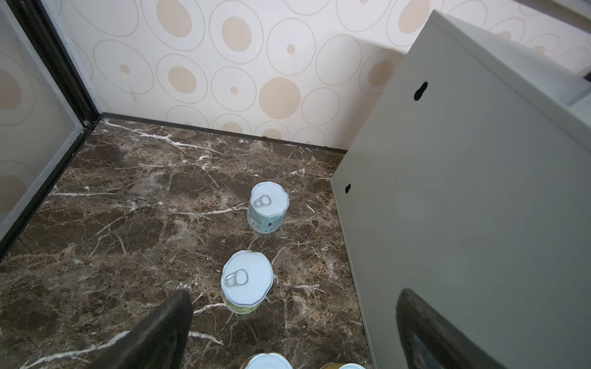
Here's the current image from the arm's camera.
- Compared to 9cm, is the grey-blue can wider? Write 1 for yes and 0 for no.
- 0
